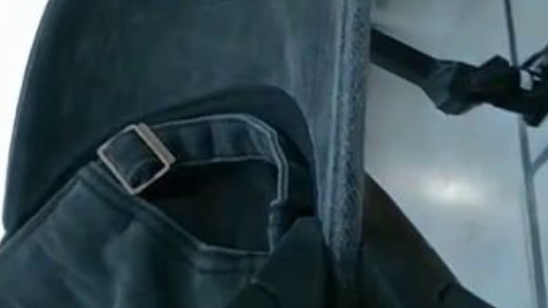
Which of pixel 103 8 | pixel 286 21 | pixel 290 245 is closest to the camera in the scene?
pixel 290 245

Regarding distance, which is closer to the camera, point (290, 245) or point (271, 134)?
point (290, 245)

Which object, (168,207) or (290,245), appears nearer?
(290,245)

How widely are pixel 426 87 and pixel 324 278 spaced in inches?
29.30

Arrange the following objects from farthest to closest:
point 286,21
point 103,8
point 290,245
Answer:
point 103,8
point 286,21
point 290,245

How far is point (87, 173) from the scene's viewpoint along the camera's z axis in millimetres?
185

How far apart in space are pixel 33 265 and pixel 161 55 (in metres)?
0.09

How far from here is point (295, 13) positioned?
0.536ft

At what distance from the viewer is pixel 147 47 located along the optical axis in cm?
19.4

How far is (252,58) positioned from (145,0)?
5.1cm

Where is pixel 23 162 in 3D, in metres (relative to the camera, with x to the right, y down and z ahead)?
(-0.093, 0.003, 0.193)

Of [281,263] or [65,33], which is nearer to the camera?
[281,263]

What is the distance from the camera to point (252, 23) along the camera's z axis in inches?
6.93

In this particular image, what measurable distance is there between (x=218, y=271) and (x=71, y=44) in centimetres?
10.2

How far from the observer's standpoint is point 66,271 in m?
0.18

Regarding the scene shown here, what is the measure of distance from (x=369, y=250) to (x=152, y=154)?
11.6 centimetres

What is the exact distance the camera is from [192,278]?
0.561ft

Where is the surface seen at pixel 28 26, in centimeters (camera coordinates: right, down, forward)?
(-158.2, -82.1, 332.8)

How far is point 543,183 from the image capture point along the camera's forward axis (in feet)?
8.08

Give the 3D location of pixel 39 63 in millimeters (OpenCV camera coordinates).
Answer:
(-88, -34, 194)

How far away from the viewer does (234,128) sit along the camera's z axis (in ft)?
0.57

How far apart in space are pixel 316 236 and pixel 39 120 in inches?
5.59

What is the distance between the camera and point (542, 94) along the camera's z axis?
732mm
